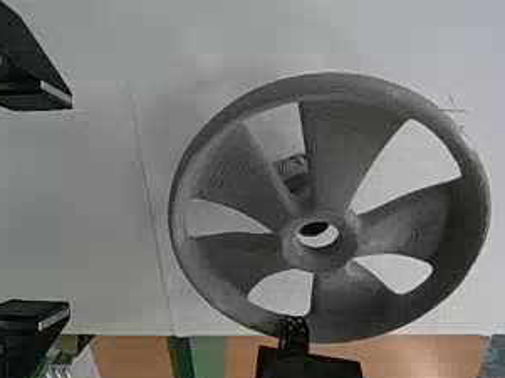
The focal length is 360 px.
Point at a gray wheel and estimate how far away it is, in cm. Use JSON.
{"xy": [428, 227], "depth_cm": 34.0}
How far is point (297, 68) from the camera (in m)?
0.396
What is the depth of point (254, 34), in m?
0.383
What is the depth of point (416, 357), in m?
1.239
